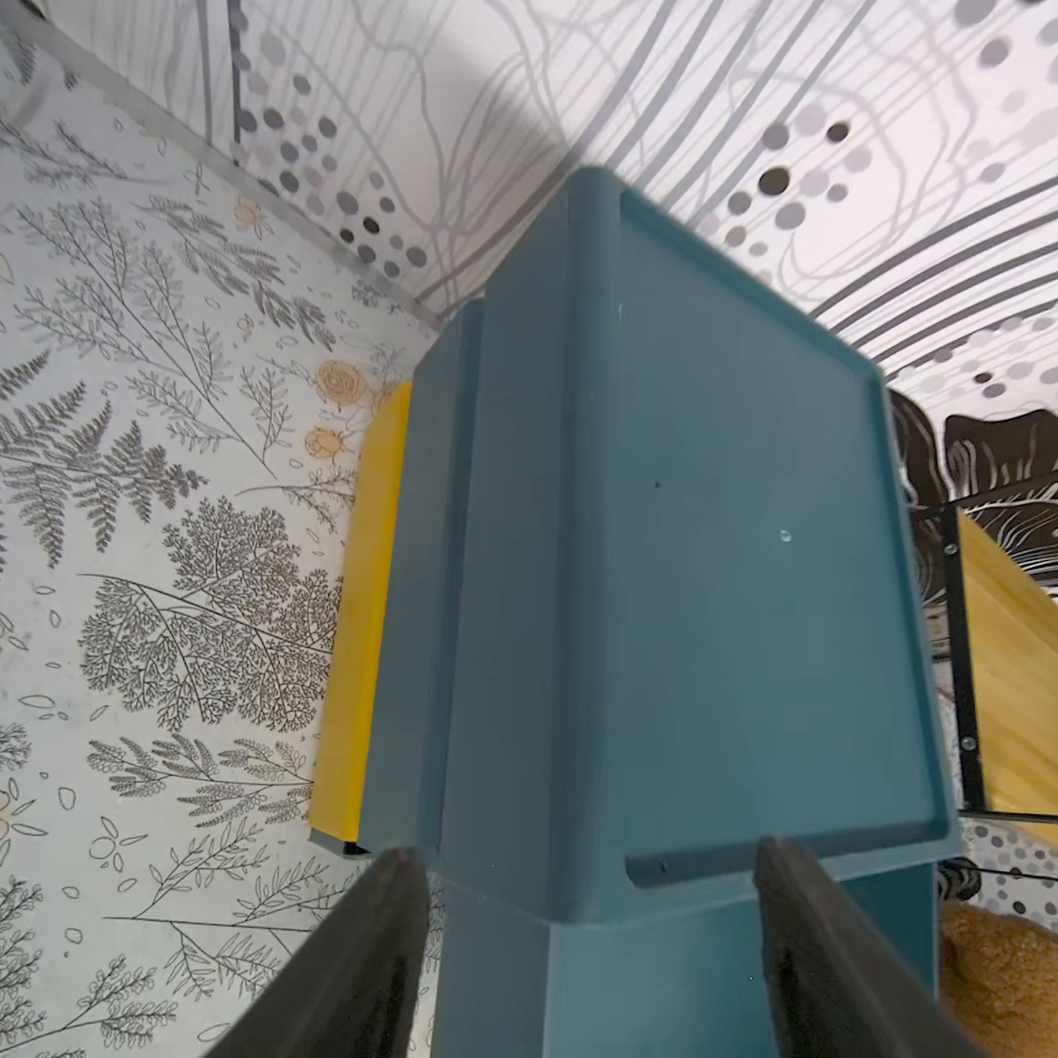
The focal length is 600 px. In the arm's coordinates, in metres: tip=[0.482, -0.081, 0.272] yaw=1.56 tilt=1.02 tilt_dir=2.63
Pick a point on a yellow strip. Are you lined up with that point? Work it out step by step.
Yellow strip: pixel (337, 794)
Spot straight below the gripper: (249, 808)
Offset right in the picture ≈ 0.023 m
Offset up in the picture ≈ 0.006 m
Picture right, in the arm's axes = (cos(yaw), sin(yaw)) = (cos(1.56), sin(1.56)) = (0.011, 1.000)
Picture up, in the arm's axes = (-sin(yaw), cos(yaw)) = (-1.000, 0.011)
Move = offset right × picture right + offset up × picture up = 0.023 × (0.011, 1.000) + 0.006 × (-1.000, 0.011) = (-0.006, 0.023) m
New position = tip + move = (0.482, -0.081) + (-0.006, 0.023) = (0.476, -0.058) m
Length of the move = √((-0.006)² + 0.023²) = 0.024 m
Lined up (within 0.02 m)? 0.024 ≥ 0.02, so no
